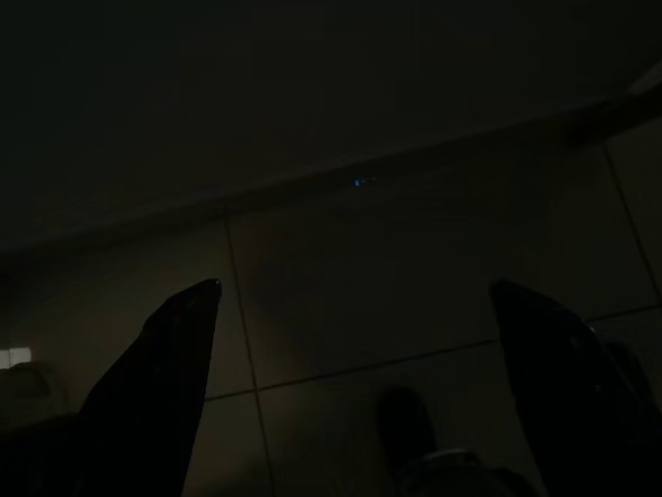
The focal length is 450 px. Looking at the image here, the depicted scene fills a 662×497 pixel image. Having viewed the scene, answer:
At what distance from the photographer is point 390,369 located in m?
0.628

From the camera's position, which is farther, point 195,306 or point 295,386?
point 295,386

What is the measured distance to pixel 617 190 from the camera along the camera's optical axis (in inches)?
25.99

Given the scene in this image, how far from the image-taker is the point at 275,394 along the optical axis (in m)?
0.637

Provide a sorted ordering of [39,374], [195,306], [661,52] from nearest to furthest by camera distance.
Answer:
[195,306], [661,52], [39,374]

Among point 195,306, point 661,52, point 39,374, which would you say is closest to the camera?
point 195,306

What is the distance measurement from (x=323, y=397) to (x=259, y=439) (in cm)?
10.5

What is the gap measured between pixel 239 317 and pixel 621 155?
1.990 ft

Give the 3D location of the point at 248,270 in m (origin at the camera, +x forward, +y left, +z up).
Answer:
(0.673, 0.122, -0.032)

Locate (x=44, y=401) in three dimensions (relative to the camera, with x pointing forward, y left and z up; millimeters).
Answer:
(650, 415, -221)

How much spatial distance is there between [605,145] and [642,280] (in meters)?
0.201

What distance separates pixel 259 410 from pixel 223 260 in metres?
0.221

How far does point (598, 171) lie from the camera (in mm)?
665

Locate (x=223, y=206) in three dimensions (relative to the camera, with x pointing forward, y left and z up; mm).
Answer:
(645, 153, 59)

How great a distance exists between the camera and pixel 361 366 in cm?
63.2

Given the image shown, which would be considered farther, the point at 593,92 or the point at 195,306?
the point at 593,92

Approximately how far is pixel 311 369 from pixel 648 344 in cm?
46.2

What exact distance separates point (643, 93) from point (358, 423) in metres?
0.542

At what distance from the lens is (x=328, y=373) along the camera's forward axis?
0.634 m

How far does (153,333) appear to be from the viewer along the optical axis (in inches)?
3.25

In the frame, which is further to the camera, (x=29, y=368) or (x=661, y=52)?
(x=29, y=368)

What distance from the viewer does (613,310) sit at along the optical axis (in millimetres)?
634

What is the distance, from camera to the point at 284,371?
64.1cm
